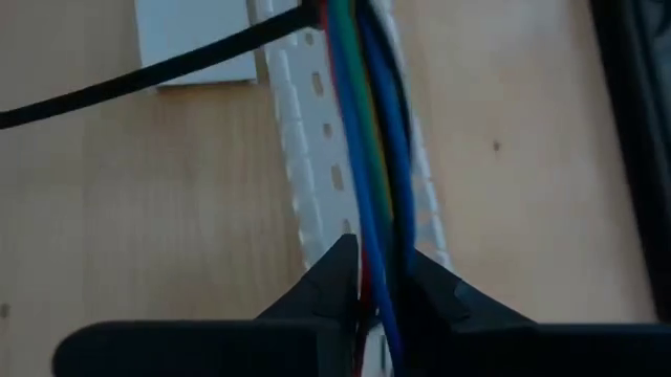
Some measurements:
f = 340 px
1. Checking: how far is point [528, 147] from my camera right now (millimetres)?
Point [528, 147] sits about 204 mm away.
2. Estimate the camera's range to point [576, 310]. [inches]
About 7.6 in from the camera.
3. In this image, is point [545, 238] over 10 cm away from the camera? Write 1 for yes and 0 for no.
1
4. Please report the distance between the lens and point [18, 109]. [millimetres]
About 143 mm.
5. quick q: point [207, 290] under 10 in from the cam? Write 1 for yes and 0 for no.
1
